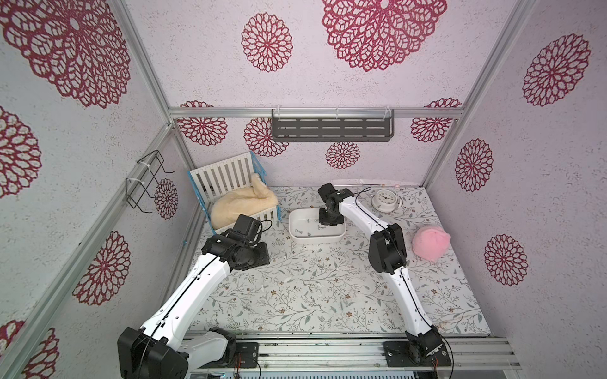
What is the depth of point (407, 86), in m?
0.90
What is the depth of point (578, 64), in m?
0.58
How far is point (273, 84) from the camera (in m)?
0.89
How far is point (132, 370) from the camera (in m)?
0.40
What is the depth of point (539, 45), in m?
0.67
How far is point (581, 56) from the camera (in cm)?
57.1
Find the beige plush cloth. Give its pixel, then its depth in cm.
(229, 206), 103.6 cm
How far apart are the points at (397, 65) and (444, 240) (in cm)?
67.5
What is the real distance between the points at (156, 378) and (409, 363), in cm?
70.4
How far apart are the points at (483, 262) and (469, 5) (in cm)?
85.5
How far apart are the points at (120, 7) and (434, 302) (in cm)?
138.7
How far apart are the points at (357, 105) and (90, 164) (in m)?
0.91
